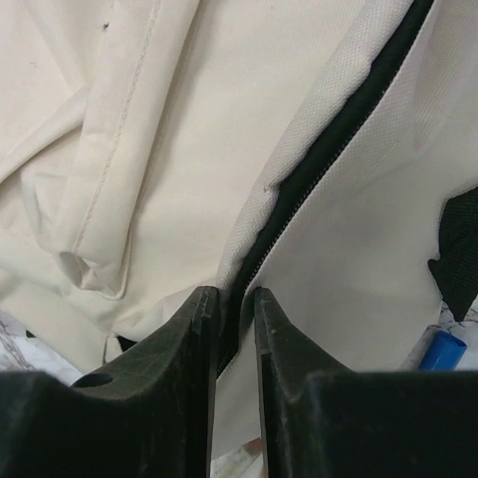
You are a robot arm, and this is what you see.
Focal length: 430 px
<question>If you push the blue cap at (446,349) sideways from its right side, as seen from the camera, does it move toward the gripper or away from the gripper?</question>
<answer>Toward the gripper.</answer>
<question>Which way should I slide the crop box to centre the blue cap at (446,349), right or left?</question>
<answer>Right.</answer>
